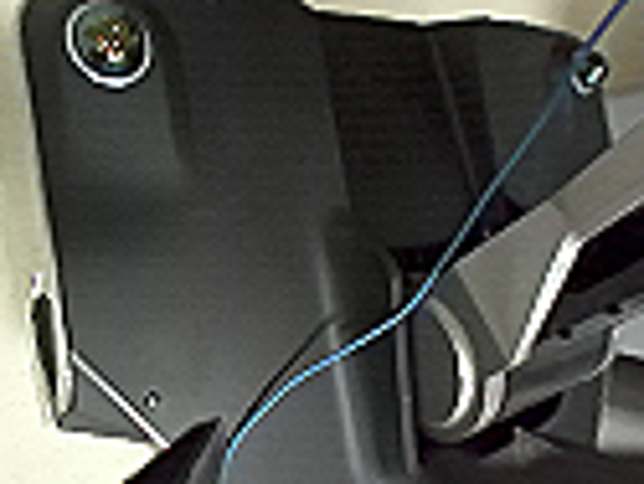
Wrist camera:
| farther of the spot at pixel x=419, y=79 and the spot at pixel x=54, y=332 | the spot at pixel x=419, y=79 |
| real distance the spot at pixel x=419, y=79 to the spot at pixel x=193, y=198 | 29.7 cm |
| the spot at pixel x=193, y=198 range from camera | 32.2 cm |
